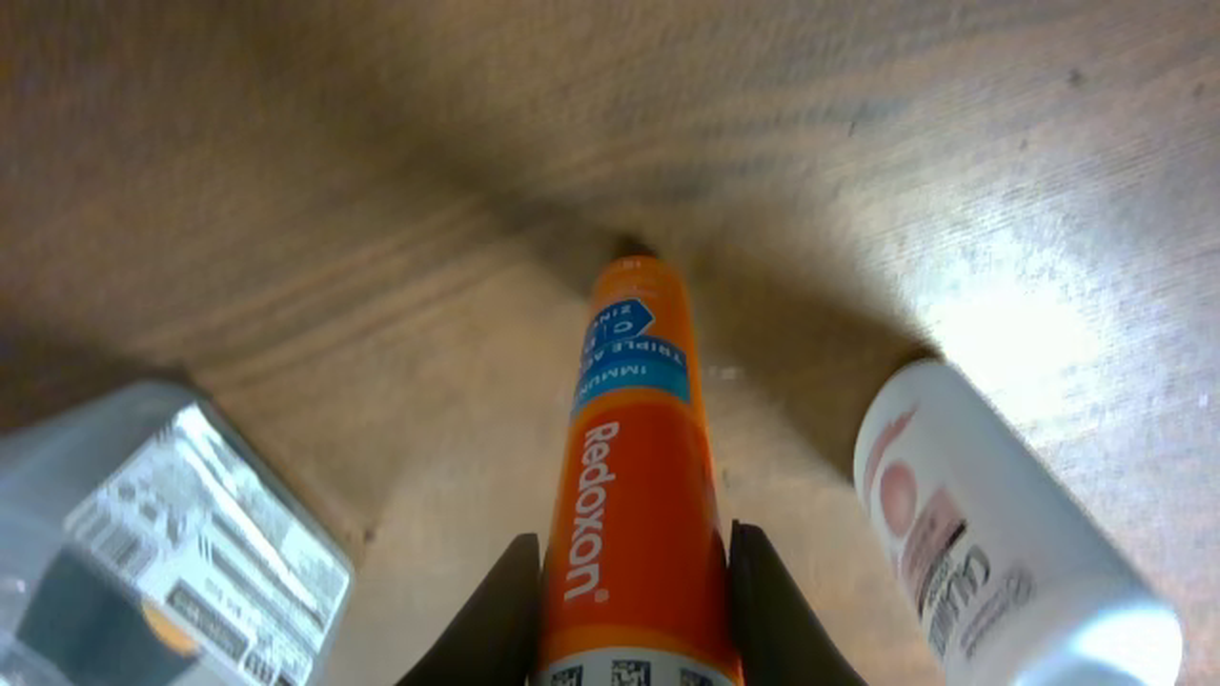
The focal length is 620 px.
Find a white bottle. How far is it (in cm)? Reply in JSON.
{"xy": [1039, 610], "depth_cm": 12.4}
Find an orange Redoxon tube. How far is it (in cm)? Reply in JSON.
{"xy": [637, 580], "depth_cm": 7.3}
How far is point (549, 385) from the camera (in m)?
0.205
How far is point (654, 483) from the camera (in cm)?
8.8
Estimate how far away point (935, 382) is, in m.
0.184
